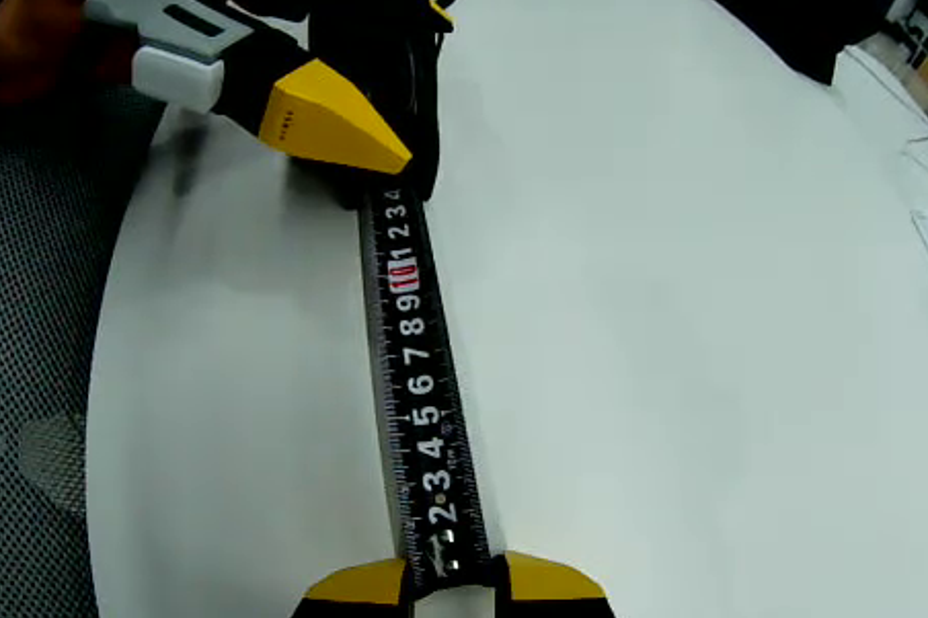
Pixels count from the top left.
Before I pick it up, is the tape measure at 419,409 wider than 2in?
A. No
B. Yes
A.
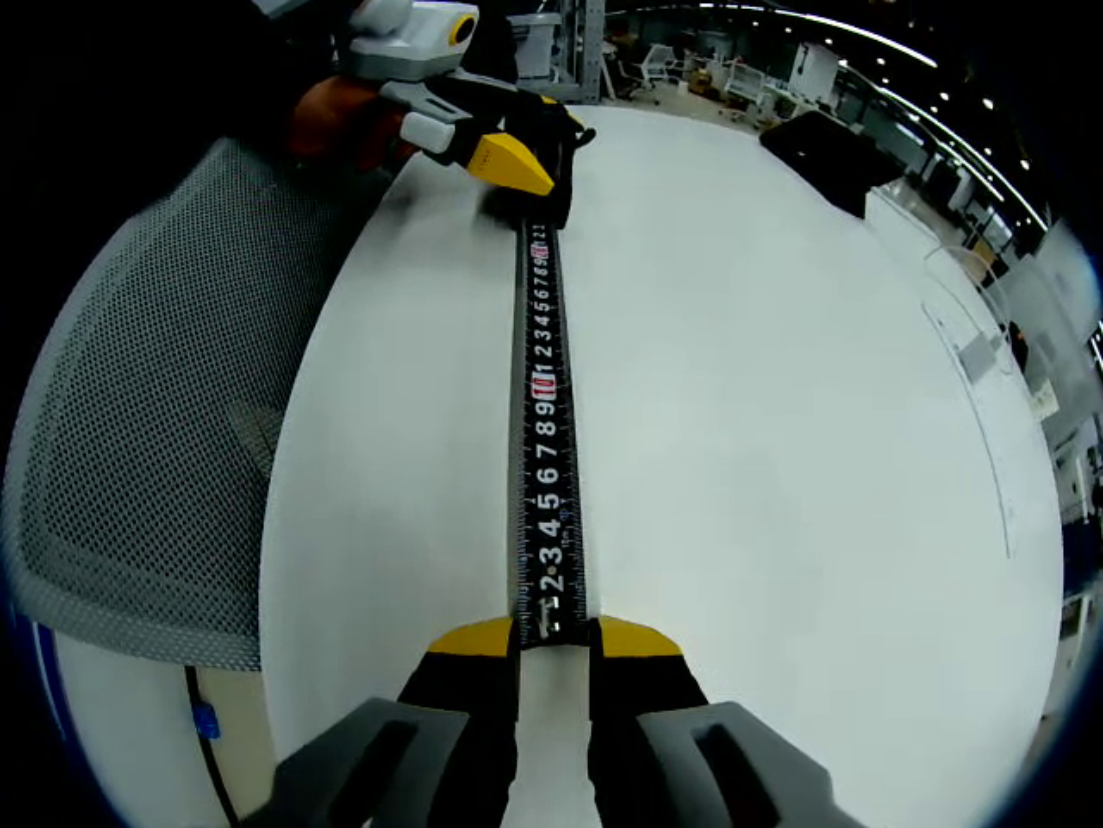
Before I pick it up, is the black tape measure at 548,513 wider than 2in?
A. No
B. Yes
A.
